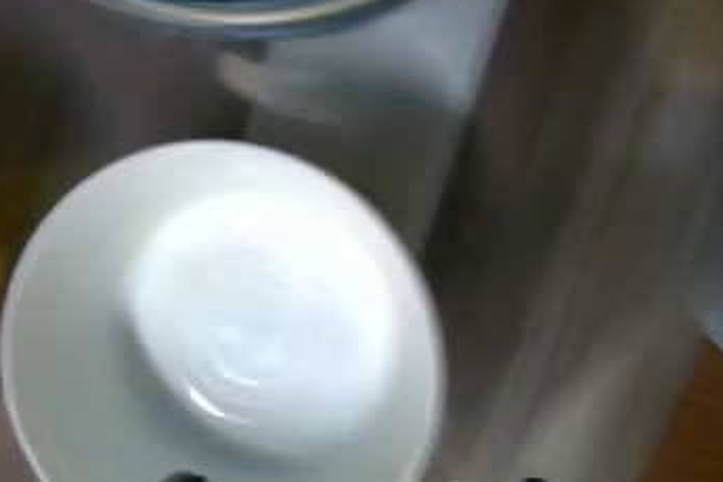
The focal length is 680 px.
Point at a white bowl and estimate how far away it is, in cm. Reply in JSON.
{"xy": [221, 340], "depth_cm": 23.3}
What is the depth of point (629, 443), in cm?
24.3
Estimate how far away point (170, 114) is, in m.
0.245
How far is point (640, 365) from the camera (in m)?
0.240
